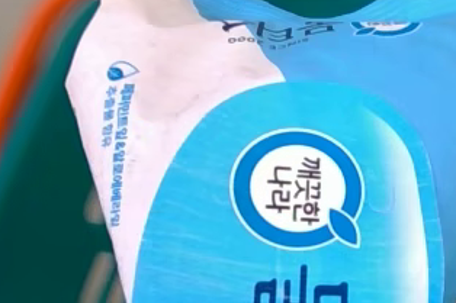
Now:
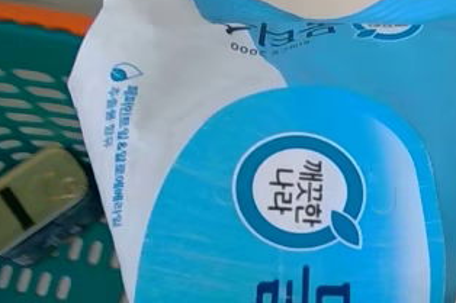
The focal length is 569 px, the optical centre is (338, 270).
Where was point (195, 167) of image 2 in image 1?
moved
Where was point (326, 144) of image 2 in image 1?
moved
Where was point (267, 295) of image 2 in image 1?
moved
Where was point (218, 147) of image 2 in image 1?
moved
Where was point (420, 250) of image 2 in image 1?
moved
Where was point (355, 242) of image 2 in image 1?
moved
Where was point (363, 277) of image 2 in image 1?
moved
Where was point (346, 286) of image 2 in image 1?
moved
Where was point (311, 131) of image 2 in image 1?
moved
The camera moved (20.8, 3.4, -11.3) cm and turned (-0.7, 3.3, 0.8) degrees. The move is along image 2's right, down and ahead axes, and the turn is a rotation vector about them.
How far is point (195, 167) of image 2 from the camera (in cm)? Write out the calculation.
Match in image 1: it moved, so can't triangulate
Depth by eye ≈ 8.3 cm
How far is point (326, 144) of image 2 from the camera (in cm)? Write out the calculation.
Match in image 1: it moved, so can't triangulate
Depth by eye ≈ 8.3 cm
